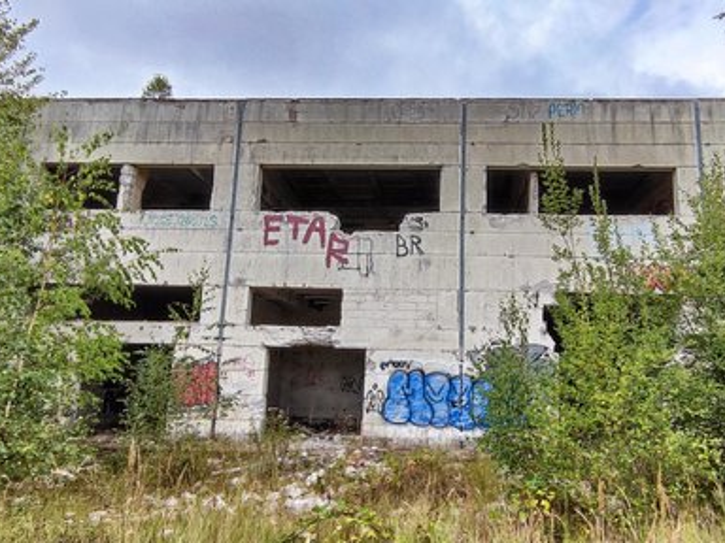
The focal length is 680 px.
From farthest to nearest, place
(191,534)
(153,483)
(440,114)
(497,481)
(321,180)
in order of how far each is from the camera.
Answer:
(321,180)
(440,114)
(153,483)
(497,481)
(191,534)

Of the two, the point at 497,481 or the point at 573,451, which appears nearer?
the point at 573,451

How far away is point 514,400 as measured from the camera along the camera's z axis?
5743 millimetres

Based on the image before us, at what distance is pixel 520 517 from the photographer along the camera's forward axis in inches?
177

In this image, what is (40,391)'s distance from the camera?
4867 millimetres

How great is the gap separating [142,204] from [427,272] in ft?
27.5

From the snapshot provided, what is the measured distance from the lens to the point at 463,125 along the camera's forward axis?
15.1 meters

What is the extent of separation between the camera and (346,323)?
1456 cm

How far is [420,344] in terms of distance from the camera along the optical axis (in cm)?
1417

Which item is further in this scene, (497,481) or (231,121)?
(231,121)

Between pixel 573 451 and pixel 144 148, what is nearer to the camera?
pixel 573 451

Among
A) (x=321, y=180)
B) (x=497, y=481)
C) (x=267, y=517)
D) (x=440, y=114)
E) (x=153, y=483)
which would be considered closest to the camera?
(x=267, y=517)

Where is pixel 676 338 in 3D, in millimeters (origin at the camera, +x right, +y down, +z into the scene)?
(2964, 632, 6148)

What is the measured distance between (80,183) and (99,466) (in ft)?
10.6

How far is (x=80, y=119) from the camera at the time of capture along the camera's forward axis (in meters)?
16.2

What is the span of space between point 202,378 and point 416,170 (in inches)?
259

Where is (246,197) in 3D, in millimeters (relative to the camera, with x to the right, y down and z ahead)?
(-2543, -1658, 15411)

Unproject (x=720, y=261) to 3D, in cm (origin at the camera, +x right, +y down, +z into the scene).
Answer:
(349, -10, 631)

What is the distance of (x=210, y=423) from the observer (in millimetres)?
14086

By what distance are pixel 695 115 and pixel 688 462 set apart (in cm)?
1158

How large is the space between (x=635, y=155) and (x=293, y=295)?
28.8 feet

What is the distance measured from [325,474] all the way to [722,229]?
227 inches

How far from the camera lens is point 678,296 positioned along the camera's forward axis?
6.18 meters
